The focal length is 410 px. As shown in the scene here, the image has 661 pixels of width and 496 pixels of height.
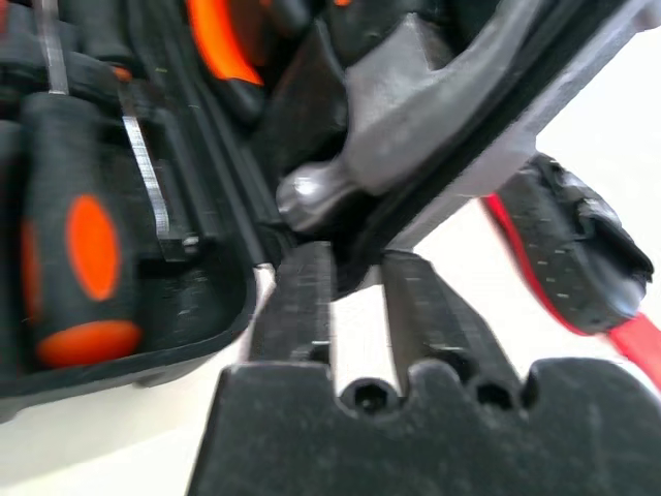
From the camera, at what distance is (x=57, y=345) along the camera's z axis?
0.104 meters

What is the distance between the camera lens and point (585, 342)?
299 mm

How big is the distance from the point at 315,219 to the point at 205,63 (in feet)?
0.284

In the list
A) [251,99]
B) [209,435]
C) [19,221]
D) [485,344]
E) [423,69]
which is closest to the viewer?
[209,435]

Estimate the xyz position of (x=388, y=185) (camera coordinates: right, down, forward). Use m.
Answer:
(0.016, -0.016, 0.107)

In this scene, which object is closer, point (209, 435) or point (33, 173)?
point (209, 435)

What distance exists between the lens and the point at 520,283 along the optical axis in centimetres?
30.4

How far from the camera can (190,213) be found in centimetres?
14.4

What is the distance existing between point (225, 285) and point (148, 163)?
2.17 inches

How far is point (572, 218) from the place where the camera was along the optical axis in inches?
12.30

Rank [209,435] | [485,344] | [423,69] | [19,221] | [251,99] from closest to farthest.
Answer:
[209,435]
[485,344]
[423,69]
[19,221]
[251,99]

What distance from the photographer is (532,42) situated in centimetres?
8.1

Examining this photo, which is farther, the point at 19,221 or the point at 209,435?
the point at 19,221

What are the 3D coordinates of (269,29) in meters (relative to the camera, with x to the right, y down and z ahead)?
(-0.020, -0.075, 0.142)

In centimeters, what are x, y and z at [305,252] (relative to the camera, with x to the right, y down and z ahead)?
(-0.6, 0.2, 10.4)

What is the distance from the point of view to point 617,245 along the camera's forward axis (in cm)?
31.7

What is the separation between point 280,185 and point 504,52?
7.2 centimetres

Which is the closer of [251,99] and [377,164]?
[377,164]

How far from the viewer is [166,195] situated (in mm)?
147

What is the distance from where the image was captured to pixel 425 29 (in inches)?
3.90

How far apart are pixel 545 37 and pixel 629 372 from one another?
63 mm

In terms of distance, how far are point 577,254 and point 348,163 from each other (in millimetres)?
263

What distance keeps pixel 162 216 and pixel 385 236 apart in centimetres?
8.0
